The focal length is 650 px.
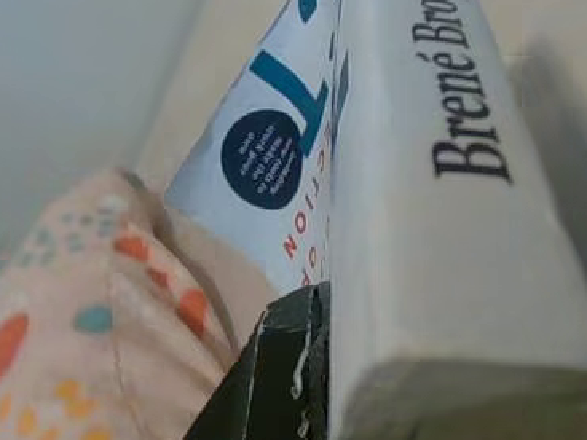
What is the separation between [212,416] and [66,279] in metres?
0.38

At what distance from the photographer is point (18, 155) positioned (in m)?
0.88

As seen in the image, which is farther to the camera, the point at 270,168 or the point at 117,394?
the point at 117,394

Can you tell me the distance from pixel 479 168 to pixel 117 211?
51.8cm

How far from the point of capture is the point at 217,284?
450mm

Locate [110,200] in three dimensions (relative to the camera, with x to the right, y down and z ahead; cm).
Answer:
(-16.2, -1.7, 58.3)

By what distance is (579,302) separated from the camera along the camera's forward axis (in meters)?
0.05

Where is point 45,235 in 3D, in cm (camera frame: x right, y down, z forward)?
(-19.8, 1.3, 52.4)

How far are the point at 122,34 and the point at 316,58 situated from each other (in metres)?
0.75

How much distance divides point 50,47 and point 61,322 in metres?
0.58

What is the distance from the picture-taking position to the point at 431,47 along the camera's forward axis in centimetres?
7.3

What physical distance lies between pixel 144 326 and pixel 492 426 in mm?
344

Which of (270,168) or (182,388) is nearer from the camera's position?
(270,168)

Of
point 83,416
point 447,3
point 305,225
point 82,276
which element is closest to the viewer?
point 447,3

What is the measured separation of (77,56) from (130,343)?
0.61m

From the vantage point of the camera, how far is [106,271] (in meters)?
0.43

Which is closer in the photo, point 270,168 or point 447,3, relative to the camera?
point 447,3

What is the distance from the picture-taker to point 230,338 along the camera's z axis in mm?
407

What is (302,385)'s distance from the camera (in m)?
0.07

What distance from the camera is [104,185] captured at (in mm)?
627

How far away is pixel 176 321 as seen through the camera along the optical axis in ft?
1.28

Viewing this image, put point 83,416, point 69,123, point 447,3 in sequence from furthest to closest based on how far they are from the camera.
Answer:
point 69,123 → point 83,416 → point 447,3

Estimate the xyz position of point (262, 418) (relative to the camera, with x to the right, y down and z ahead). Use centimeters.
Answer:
(-0.3, 2.0, 6.6)
